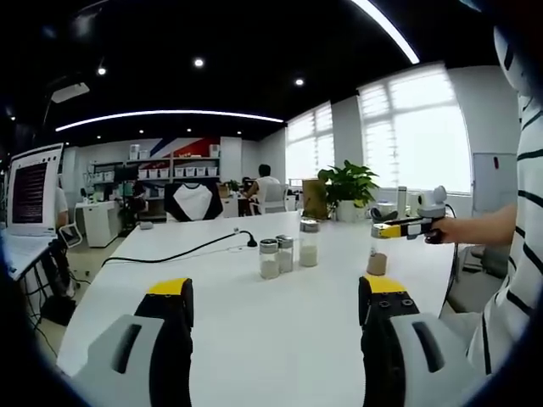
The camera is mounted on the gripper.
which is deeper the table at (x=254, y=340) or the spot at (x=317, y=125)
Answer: The spot at (x=317, y=125).
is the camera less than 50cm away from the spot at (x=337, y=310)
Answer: Yes.
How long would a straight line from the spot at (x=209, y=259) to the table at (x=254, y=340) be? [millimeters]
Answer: ~344mm.
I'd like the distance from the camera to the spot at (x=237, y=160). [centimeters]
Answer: ~526.5cm.
